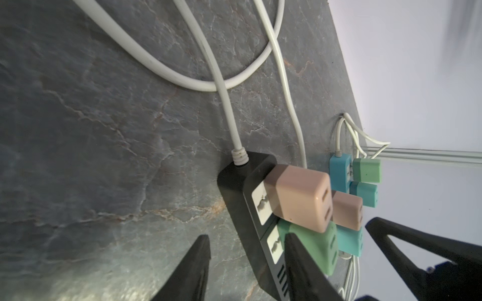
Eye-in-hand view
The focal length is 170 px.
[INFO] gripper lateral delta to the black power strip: Left 3 mm.
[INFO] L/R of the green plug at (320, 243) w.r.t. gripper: Right.
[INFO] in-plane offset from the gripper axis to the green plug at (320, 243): Right 62 mm, down 37 mm.
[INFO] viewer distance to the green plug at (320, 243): 135 mm.
